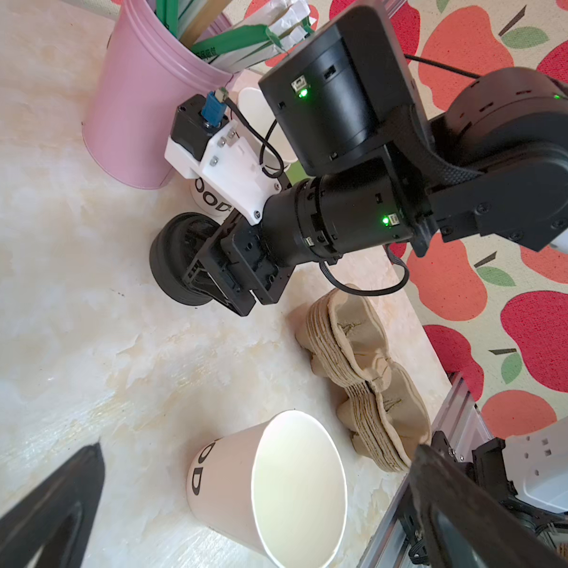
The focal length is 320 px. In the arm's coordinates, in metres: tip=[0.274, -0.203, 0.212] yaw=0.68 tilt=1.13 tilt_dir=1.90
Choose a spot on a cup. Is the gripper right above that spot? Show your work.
Cup: at (245, 495)
Going straight down, the gripper lands at: (89, 477)
Error right in the image ≈ 0.071 m
Error up in the image ≈ -0.010 m
Image right, in the arm's axes = (cos(yaw), sin(yaw)) = (cos(0.68), sin(0.68)) = (0.778, 0.629)
Image up, in the arm's axes = (-sin(yaw), cos(yaw)) = (-0.629, 0.778)
Move = error right · image right + error up · image up = 0.071 · (0.778, 0.629) + (-0.010) · (-0.629, 0.778) = (0.062, 0.037) m
Goal = tip + move = (0.274, -0.203) + (0.062, 0.037) = (0.336, -0.166) m
Distance to move = √(0.062² + 0.037²) = 0.072 m
Lined up (within 0.02 m)? 0.072 ≥ 0.02, so no
